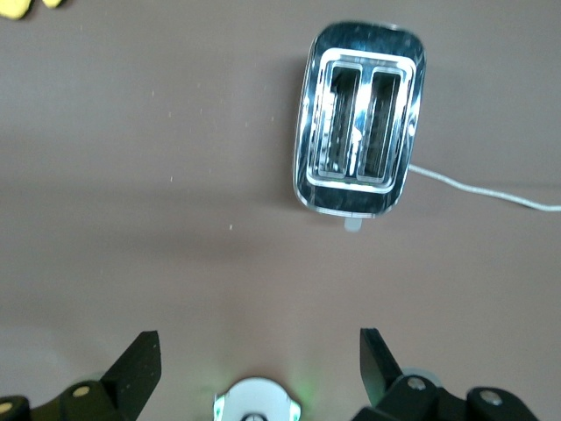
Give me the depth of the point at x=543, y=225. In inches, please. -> 25.4 inches
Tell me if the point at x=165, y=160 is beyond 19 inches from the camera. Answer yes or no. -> yes
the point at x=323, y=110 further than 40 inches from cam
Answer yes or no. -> no
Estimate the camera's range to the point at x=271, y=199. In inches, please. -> 25.3 inches
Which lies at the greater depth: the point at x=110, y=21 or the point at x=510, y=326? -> the point at x=510, y=326
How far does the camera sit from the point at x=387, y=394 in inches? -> 4.0 inches
